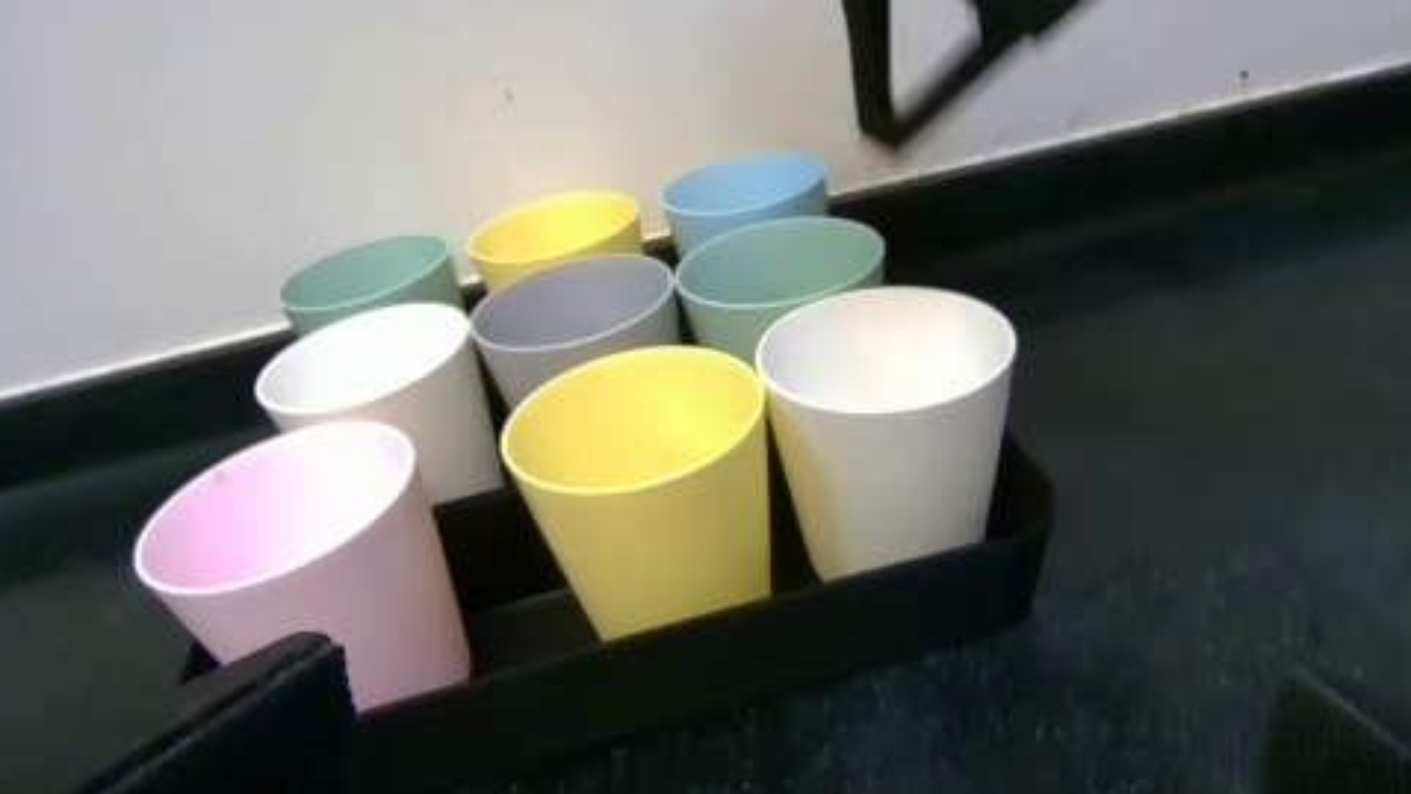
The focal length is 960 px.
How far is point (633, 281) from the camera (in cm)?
37.8
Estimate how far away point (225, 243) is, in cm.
46.2
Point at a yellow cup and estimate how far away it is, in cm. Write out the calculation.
Location: (636, 453)
Edges: (614, 354), (685, 616)
Size in the image = √((685 − 614)² + (616 − 354)²) = 271 px
Actual size ≈ 8.6 cm
Distance from the camera = focal length × actual size / size in the image = 960 × 8.6 / 271 = 30.5 cm
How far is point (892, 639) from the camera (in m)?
0.291
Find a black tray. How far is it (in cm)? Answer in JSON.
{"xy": [571, 692], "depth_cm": 27.2}
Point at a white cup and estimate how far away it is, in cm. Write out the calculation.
Location: (884, 364)
Edges: (870, 289), (936, 549)
Size in the image = √((936 − 870)² + (549 − 289)²) = 268 px
Actual size ≈ 8.5 cm
Distance from the camera = focal length × actual size / size in the image = 960 × 8.5 / 268 = 30.4 cm
